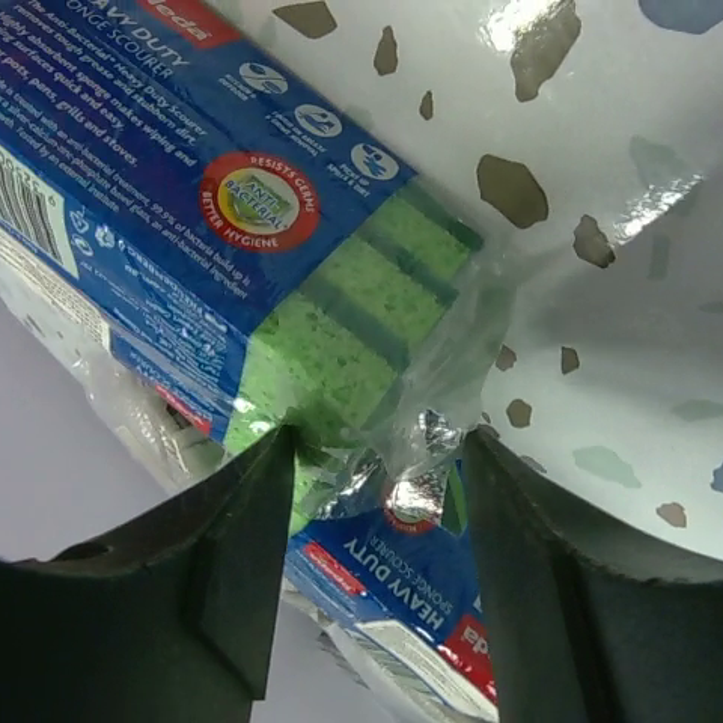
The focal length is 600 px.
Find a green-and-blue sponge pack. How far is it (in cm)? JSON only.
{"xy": [270, 262], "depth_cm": 12.0}
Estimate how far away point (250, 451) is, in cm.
12.4
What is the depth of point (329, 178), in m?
0.132
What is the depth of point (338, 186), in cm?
13.2
